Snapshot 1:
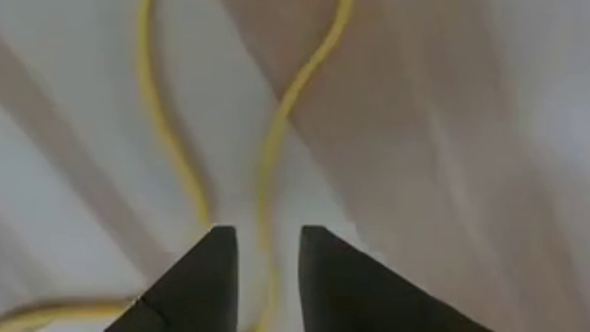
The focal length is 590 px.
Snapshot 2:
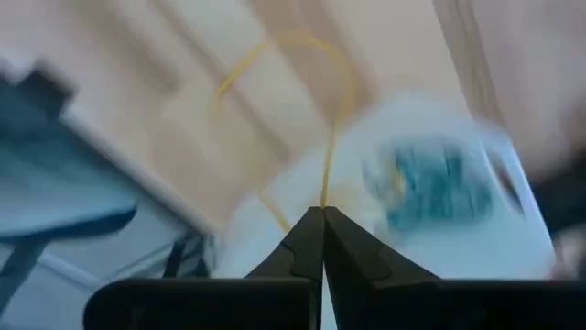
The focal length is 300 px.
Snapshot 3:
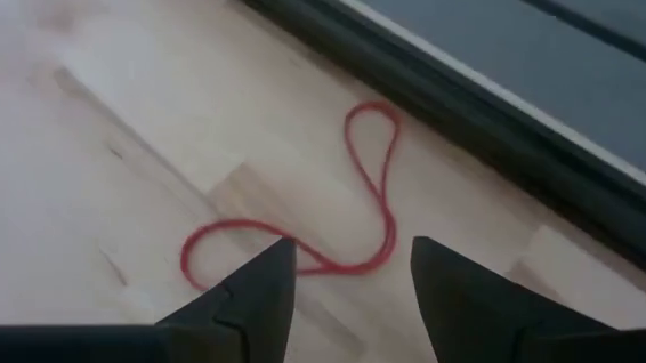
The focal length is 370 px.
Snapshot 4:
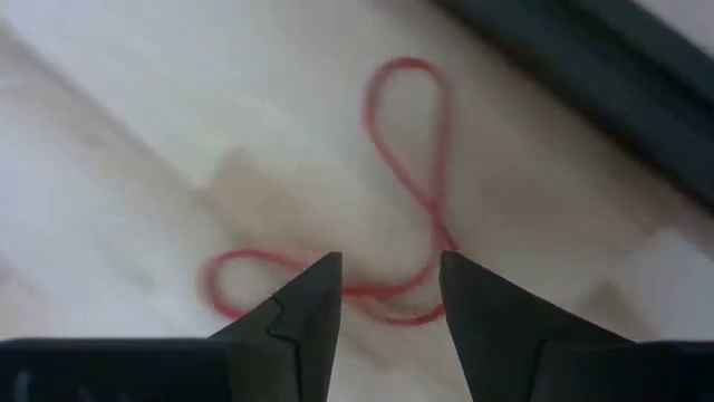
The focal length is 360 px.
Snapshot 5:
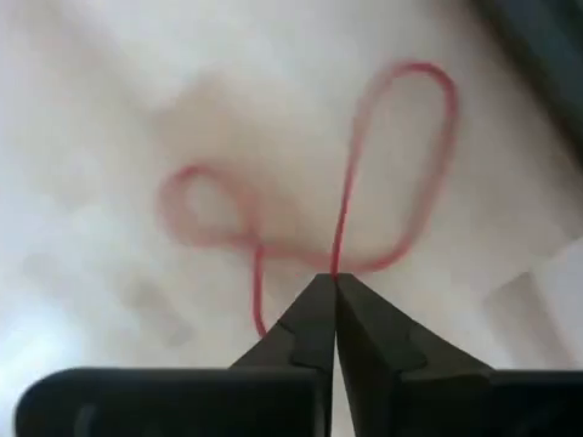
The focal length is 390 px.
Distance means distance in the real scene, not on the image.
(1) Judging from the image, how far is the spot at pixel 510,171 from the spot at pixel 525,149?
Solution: 0.7 centimeters.
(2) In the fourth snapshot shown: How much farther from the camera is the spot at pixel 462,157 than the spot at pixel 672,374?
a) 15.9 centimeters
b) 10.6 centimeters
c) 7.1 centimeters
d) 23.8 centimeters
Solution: c)
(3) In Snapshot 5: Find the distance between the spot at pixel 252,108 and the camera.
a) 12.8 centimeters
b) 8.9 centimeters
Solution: a)
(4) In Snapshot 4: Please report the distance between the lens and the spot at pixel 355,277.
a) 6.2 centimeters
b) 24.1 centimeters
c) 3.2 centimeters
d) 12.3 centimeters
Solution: d)
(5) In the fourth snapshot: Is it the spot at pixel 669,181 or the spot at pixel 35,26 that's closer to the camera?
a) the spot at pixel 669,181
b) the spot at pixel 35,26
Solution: a)
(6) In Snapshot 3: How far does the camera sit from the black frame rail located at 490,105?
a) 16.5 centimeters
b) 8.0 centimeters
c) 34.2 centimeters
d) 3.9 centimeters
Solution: a)
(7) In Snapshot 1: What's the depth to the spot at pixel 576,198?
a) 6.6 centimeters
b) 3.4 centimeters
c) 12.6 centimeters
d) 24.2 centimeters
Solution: c)
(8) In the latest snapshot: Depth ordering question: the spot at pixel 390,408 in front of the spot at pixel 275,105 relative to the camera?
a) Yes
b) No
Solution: a)
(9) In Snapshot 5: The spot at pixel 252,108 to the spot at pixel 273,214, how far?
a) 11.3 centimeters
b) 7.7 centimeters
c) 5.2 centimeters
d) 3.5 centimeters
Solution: d)
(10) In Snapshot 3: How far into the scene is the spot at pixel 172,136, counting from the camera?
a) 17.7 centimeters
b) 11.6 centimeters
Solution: a)
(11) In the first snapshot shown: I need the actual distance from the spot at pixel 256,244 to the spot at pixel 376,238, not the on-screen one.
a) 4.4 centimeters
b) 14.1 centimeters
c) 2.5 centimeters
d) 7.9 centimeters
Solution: c)
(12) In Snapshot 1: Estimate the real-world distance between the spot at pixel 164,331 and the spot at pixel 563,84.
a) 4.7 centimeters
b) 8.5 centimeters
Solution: b)
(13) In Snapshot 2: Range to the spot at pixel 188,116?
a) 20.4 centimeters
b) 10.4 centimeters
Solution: a)
